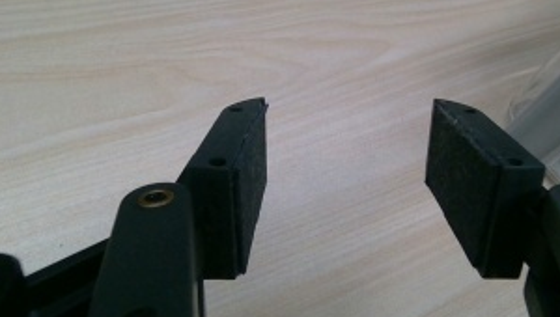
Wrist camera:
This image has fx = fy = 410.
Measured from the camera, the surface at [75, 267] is 7.5 centimeters away.
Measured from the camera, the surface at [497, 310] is 15.7 centimeters away.
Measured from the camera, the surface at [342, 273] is 15.9 centimeters away.
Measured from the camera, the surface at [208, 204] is 8.2 centimeters away.
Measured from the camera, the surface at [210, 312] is 14.8 centimeters away.
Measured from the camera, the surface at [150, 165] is 17.5 centimeters away.
